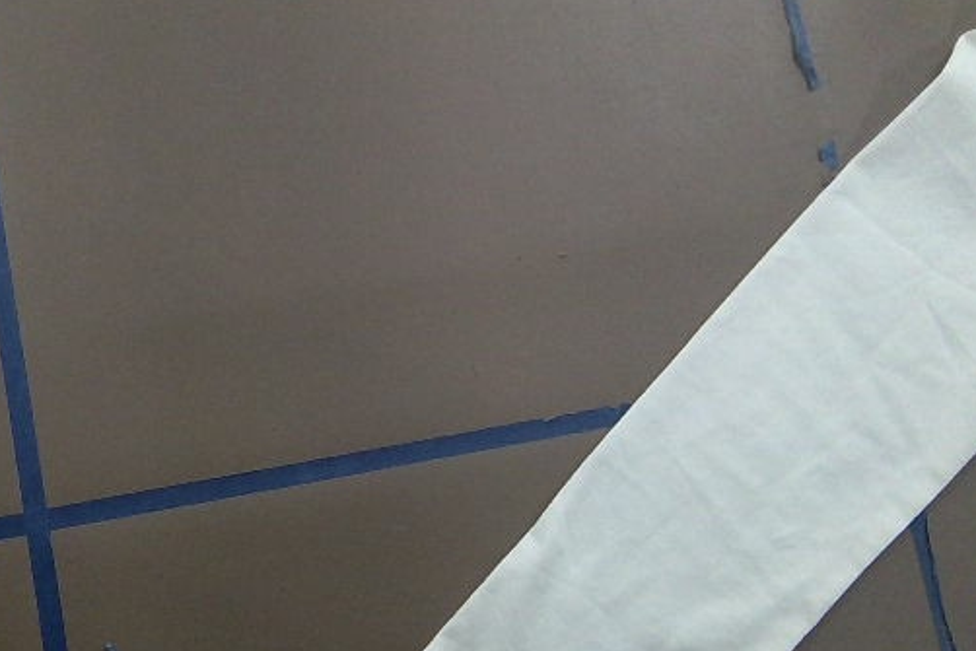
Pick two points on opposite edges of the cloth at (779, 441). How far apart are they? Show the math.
True size ≈ 13.2 cm
Edge pixels: (680, 352), (890, 541)
Apparent size = √((890 − 680)² + (541 − 352)²) = 283 px
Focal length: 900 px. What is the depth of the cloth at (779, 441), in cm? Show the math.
Distance = focal length × true size / apparent size = 900 × 13.2 / 283 = 42.0 cm
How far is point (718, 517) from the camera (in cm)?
42.0
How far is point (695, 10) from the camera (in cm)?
45.2
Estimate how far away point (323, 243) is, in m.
0.42
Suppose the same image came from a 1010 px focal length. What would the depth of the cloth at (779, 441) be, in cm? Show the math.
Distance = focal length × true size / apparent size = 1010 × 13.2 / 283 = 47.1 cm
